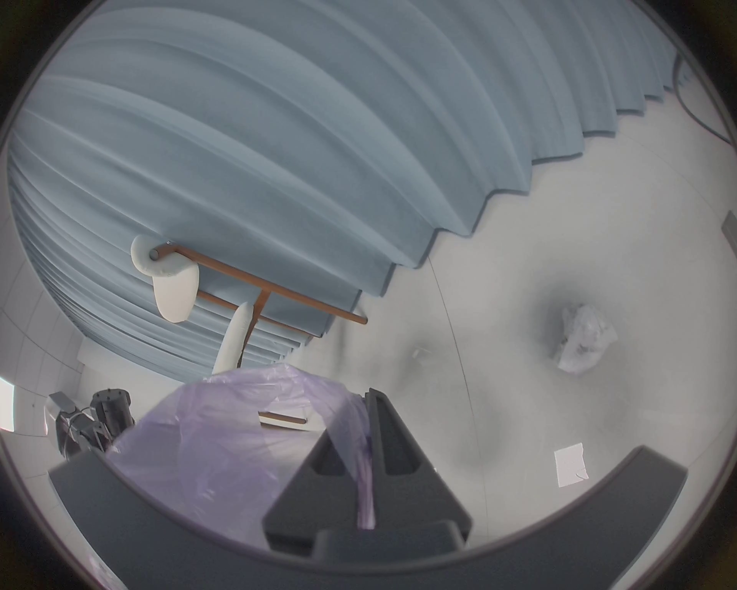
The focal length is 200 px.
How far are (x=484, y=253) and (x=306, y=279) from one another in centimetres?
58.5

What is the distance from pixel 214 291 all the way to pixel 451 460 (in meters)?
0.928

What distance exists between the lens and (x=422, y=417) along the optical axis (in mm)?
436

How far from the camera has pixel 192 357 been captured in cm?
119.6

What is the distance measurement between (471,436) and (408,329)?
333mm

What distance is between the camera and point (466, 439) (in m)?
0.334

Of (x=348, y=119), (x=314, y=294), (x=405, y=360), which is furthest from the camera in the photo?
(x=314, y=294)

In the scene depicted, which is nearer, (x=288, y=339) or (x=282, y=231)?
(x=282, y=231)

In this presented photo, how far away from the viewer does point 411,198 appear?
50.3 cm

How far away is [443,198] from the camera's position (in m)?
0.435

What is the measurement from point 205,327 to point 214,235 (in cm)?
66.5

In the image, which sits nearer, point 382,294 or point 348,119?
point 348,119

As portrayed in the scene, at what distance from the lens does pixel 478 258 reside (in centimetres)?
49.6

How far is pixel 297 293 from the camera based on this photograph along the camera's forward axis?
1.879 ft

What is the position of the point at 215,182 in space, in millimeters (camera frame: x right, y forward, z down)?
(-378, 376, -278)

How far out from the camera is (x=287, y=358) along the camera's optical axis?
3.981 ft

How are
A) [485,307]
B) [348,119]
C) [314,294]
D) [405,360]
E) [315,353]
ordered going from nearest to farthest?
[348,119], [485,307], [405,360], [314,294], [315,353]

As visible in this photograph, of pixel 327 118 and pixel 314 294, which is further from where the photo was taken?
pixel 314 294

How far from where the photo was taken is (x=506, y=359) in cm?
34.6

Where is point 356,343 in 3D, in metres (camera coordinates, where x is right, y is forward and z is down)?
(-0.047, 0.759, 0.187)

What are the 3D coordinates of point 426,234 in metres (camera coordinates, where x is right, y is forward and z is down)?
(0.177, 0.579, -0.185)

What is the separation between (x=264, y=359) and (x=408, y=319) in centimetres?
111.8

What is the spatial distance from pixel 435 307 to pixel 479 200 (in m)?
0.338
